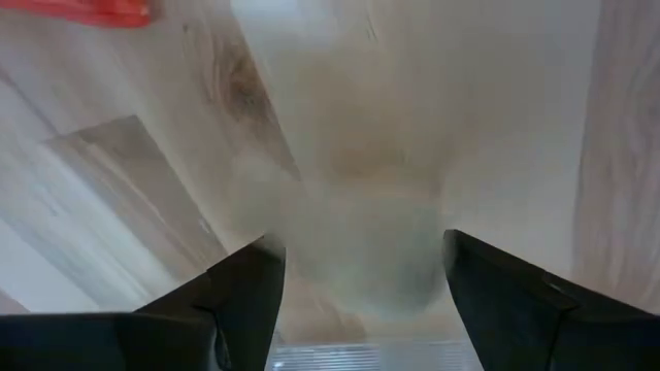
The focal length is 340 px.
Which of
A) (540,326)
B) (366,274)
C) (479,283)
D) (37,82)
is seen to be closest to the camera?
(540,326)

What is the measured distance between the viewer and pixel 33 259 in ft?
0.508

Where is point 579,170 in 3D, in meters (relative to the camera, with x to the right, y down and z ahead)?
(0.079, -0.006, 0.106)

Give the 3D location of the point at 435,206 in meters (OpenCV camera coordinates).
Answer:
(0.036, 0.006, 0.119)

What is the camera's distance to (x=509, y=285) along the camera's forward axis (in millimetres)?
72

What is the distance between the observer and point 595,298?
0.206 feet

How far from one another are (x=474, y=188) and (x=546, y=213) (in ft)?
0.093

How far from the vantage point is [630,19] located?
82mm

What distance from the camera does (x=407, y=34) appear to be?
0.088 meters

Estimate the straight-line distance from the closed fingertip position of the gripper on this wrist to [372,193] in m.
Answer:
0.020

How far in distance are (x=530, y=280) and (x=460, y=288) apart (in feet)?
0.087

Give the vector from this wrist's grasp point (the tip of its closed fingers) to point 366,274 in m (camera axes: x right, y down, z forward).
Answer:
(0.004, 0.017, 0.032)

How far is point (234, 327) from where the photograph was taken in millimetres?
67

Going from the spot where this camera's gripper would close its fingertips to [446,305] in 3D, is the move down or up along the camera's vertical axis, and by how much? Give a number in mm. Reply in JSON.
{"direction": "down", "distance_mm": 33}

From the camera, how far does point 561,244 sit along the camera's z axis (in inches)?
4.86

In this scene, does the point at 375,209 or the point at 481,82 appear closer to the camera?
the point at 481,82

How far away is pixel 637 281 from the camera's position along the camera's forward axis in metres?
0.131

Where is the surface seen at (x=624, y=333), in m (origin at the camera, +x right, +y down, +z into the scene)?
(0.041, 0.021, 0.047)

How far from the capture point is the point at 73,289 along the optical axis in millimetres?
165

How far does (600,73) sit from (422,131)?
0.049 meters

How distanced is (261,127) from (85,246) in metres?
0.106

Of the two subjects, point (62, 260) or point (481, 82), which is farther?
point (62, 260)

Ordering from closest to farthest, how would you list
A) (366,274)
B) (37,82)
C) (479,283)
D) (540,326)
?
(540,326)
(479,283)
(37,82)
(366,274)

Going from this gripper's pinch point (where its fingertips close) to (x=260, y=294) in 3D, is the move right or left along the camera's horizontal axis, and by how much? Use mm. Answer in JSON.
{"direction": "left", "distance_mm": 28}

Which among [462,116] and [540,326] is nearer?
[540,326]

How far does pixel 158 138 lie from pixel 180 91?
0.068ft

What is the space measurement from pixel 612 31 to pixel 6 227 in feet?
0.747
